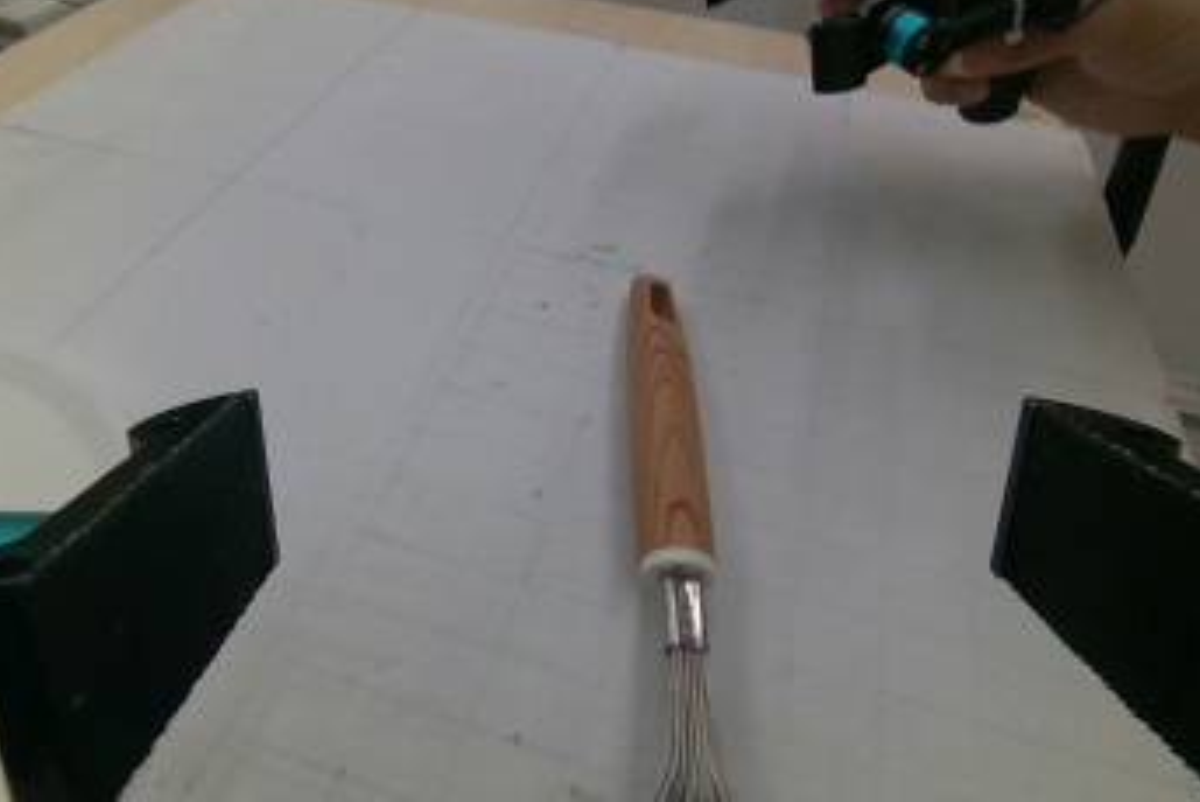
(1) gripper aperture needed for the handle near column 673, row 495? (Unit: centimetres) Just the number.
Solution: 1.9
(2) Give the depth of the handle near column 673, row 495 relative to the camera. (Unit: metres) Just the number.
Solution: 0.201
